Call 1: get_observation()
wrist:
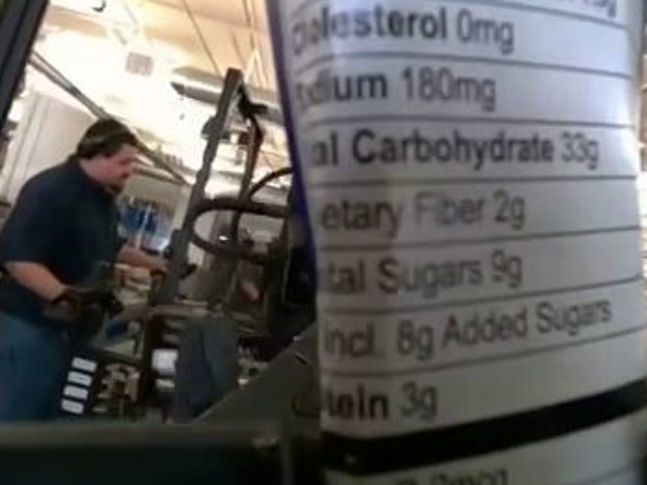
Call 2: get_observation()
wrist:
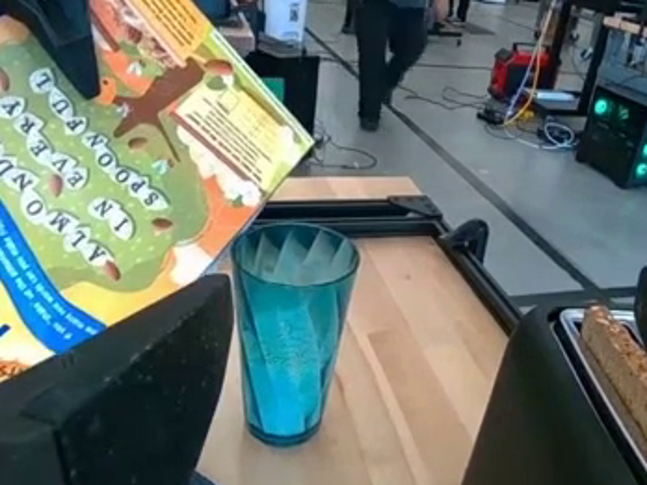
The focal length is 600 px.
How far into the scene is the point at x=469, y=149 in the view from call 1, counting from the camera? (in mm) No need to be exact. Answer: 56 mm
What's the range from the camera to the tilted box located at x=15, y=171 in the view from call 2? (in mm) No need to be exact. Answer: 348 mm
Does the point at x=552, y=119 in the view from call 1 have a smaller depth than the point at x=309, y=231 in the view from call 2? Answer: yes
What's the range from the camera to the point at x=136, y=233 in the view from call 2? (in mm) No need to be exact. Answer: 389 mm
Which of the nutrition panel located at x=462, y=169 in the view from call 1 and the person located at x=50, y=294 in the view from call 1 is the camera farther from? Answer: the person
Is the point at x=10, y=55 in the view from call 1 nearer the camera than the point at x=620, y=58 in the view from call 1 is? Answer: no
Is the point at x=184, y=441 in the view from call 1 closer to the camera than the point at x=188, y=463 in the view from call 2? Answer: yes
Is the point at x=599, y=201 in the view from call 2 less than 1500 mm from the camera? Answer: no
